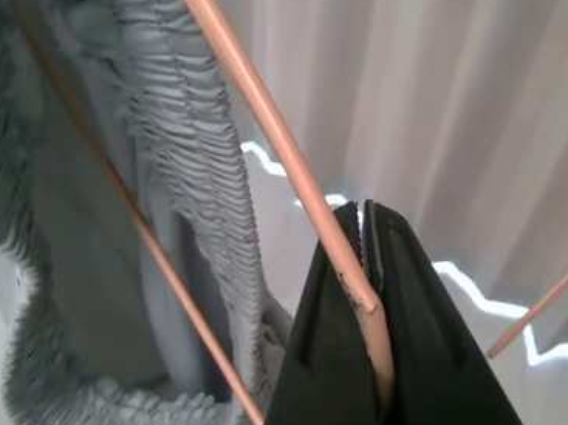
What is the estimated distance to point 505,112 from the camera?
1054 millimetres

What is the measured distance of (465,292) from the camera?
1370 mm

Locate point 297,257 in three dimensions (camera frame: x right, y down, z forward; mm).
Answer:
(43, 132, 1461)

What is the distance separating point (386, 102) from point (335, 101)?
170 mm

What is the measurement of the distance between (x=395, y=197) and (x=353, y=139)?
0.664 ft

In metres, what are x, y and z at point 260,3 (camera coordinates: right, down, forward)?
(-0.060, -0.560, 1.359)

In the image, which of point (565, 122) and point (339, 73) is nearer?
point (565, 122)

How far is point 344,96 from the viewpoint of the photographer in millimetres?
1347

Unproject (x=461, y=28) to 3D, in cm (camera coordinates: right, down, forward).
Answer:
(37.1, -38.4, 102.1)

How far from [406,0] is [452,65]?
17.3cm

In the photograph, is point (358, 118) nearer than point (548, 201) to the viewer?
No

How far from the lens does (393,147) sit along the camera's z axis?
1305 mm

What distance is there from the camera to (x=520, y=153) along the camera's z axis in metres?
1.078

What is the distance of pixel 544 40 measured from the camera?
36.47 inches

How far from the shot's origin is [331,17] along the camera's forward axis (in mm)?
1224

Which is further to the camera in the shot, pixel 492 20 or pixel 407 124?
pixel 407 124

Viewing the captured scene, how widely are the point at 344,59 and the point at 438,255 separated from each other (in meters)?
0.596

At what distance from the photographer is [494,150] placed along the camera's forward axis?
3.692 feet

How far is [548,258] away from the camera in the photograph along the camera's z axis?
116.9 centimetres

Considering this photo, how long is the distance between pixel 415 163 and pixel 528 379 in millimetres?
623

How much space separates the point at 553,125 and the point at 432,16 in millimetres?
342
